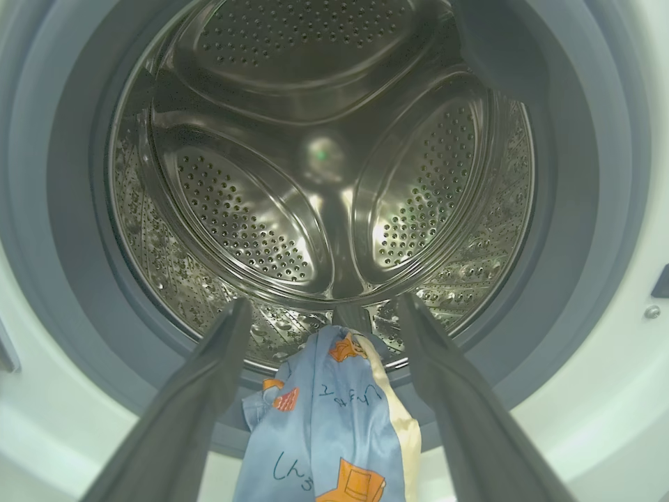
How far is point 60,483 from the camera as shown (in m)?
0.217

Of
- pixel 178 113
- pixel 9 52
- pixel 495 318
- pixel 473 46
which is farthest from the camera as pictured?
pixel 178 113

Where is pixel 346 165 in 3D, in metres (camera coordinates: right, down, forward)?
(0.018, -0.126, 0.513)

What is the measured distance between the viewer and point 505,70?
185mm

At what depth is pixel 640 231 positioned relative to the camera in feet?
0.595

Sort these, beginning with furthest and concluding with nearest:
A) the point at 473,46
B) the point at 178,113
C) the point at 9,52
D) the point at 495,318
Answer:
1. the point at 178,113
2. the point at 495,318
3. the point at 473,46
4. the point at 9,52

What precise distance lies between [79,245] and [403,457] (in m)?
0.243

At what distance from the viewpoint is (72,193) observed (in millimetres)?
179

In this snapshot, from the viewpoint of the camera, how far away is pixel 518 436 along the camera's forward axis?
2.26 inches

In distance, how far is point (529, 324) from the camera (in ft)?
0.725

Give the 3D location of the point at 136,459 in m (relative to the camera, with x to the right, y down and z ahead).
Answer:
(-0.036, 0.037, 0.058)

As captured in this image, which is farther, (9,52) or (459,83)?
(459,83)

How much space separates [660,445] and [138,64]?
438mm

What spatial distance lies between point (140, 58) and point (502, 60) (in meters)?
0.205

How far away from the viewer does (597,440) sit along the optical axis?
0.232 meters

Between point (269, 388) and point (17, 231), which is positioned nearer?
point (17, 231)

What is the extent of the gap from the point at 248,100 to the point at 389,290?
14.53 inches

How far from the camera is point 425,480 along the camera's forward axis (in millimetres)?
261

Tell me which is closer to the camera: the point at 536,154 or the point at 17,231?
the point at 17,231

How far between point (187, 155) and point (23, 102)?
388 mm

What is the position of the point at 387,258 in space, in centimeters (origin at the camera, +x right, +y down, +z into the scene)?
(9.1, 1.4, 59.3)

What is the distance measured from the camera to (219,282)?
1.786ft

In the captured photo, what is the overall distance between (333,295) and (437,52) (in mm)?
398
